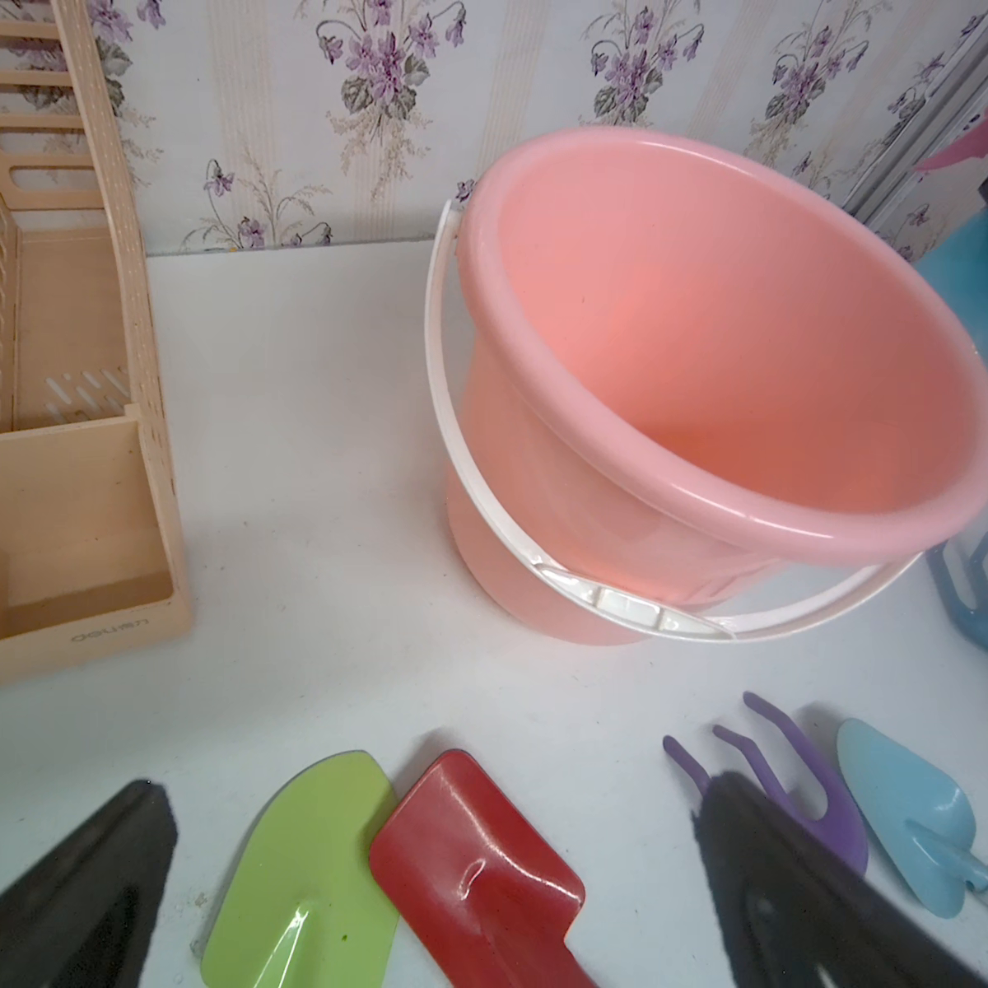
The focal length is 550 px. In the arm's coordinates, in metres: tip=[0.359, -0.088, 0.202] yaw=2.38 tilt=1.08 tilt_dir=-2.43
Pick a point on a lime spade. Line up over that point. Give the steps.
Lime spade: at (300, 880)
Where the gripper would land: (363, 860)
Gap right in the image ≈ -0.026 m
Gap up in the image ≈ -0.007 m
Image right, in the arm's axes = (cos(yaw), sin(yaw)) = (cos(2.38), sin(2.38)) = (-0.724, 0.690)
Image up, in the arm's axes = (-sin(yaw), cos(yaw)) = (-0.690, -0.724)
Move = gap right * image right + gap up * image up = -0.026 * (-0.724, 0.690) + (-0.007) * (-0.690, -0.724) = (0.024, -0.013) m
New position = tip + move = (0.359, -0.088) + (0.024, -0.013) = (0.383, -0.101) m
Length of the move = sqrt(0.024^2 + (-0.013)^2) = 0.027 m
Already lined up (within 0.02 m)? 0.027 >= 0.02, so no
